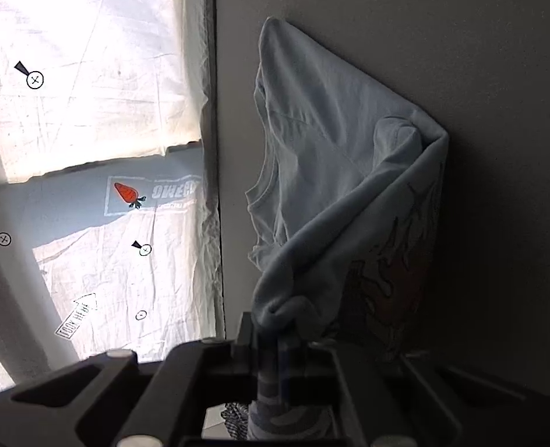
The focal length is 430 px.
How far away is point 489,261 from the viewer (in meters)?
0.23

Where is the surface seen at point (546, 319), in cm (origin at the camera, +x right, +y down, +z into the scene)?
(14.4, 5.2, 19.4)

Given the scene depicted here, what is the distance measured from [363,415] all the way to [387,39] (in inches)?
10.27

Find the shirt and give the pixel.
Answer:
(337, 183)

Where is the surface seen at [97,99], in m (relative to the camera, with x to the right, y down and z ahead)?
(-0.268, -0.185, 0.599)

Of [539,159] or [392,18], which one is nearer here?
[539,159]

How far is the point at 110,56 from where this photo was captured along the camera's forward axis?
0.57m

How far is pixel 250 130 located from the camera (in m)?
0.56

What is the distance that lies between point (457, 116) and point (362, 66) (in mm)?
100

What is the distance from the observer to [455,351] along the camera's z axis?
270 millimetres

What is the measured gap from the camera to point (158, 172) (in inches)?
28.47

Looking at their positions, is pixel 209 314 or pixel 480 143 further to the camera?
pixel 209 314

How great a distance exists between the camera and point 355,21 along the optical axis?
294 mm

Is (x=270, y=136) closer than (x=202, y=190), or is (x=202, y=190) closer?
(x=270, y=136)

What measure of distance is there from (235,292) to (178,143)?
30.4 centimetres

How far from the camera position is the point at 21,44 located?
49.3cm

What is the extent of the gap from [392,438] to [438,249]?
9.04 inches

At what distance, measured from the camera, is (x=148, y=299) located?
2.954 feet
